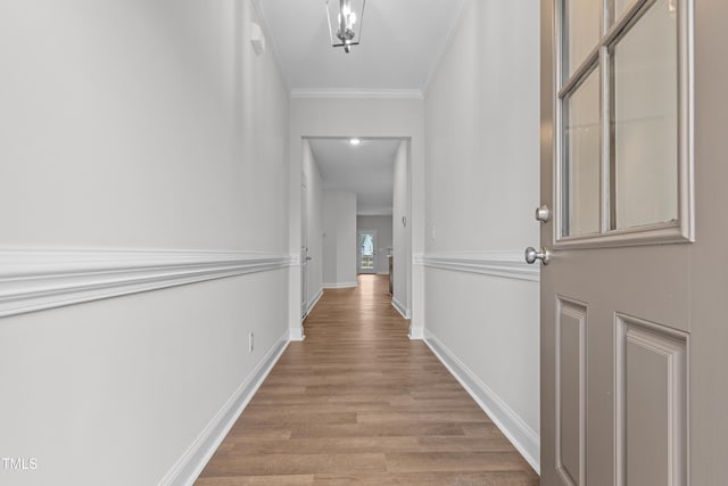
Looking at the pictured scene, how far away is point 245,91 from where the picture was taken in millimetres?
2303

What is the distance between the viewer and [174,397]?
4.42ft

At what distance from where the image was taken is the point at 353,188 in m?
9.74

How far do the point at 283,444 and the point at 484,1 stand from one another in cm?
250

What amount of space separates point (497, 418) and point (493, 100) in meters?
1.60

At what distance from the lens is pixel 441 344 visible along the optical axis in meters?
3.21

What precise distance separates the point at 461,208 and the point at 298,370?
161 cm

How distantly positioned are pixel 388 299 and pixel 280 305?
414 cm

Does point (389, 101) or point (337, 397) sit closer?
point (337, 397)

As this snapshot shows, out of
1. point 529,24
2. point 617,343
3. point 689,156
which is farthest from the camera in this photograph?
point 529,24

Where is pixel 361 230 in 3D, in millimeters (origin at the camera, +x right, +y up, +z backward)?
(-114, 502, -16156)

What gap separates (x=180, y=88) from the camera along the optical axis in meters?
1.40

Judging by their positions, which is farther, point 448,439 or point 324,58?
point 324,58

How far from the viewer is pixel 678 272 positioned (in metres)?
0.64

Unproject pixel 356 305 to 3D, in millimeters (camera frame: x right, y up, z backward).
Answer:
(-120, -1013, -6520)

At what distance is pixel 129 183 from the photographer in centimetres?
108

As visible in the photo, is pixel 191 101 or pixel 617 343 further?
pixel 191 101

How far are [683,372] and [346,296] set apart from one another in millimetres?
7469

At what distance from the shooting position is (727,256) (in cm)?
55

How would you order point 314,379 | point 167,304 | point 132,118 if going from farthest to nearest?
1. point 314,379
2. point 167,304
3. point 132,118

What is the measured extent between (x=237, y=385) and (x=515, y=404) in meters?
1.39

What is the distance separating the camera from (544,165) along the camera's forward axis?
1205mm

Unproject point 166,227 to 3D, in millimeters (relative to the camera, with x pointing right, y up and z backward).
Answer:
(-636, 51, -1297)
